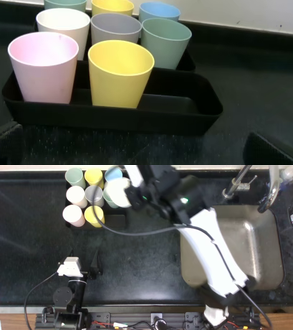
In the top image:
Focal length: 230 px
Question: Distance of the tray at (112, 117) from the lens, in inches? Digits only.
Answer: 10.7

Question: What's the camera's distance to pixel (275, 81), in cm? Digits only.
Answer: 48.1

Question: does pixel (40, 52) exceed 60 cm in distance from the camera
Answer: No

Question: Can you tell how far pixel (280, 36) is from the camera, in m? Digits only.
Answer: 0.600

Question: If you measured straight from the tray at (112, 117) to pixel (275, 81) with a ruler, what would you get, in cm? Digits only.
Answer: 36.2

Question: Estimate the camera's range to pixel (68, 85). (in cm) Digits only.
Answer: 26.9

